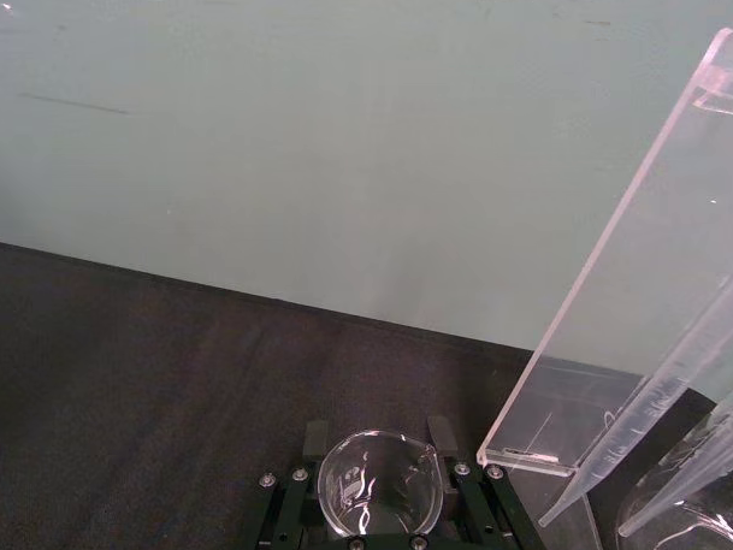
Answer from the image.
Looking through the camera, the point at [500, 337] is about 63cm away.
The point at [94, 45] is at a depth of 45cm.
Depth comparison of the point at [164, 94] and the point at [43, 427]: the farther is the point at [164, 94].
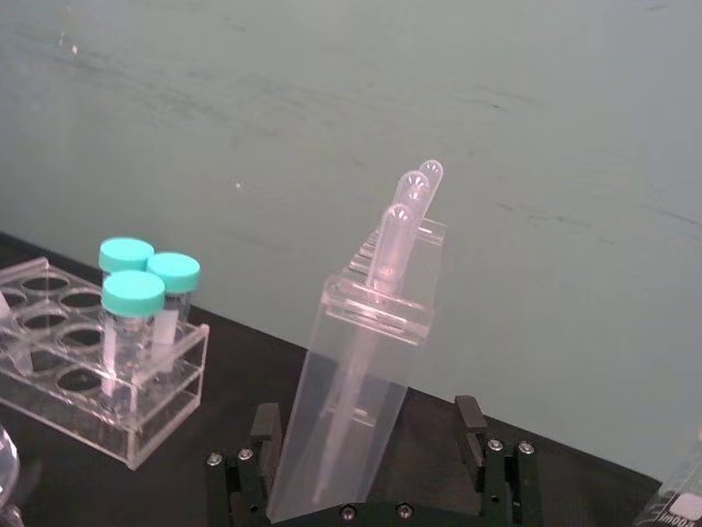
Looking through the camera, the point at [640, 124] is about 52cm away.
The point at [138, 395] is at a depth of 27cm.
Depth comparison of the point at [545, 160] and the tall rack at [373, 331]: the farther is the point at [545, 160].
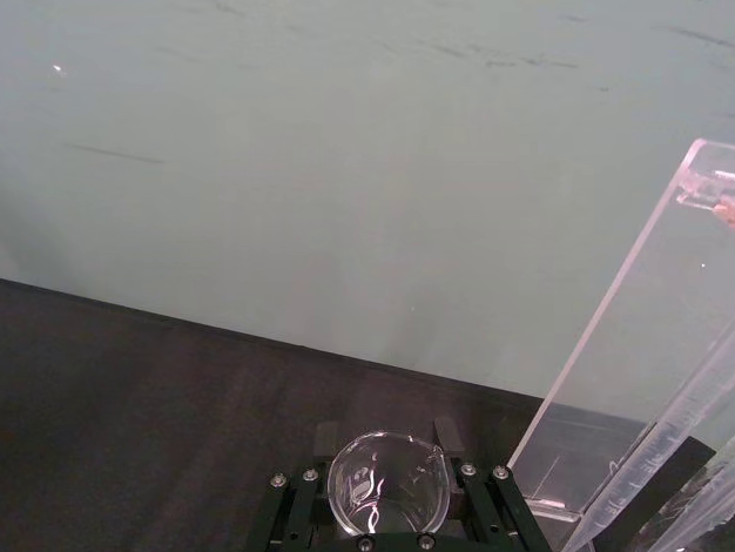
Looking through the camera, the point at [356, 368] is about 29cm away.
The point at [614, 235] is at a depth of 49cm.
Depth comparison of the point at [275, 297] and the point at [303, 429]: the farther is the point at [275, 297].
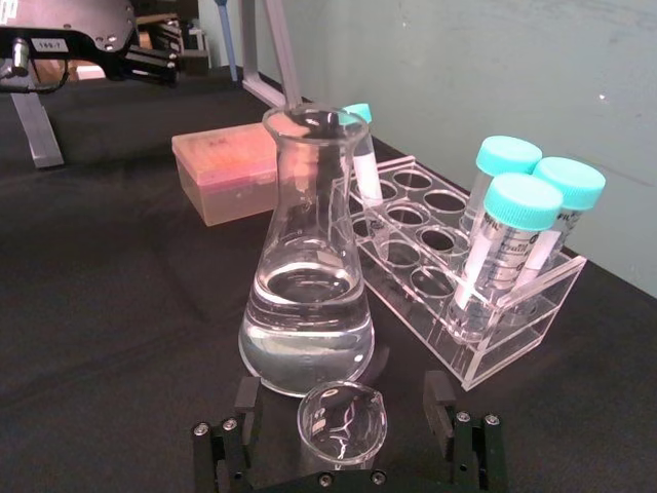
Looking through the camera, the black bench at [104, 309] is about 28cm away.
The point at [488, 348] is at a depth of 23cm.
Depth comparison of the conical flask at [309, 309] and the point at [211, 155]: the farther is the point at [211, 155].
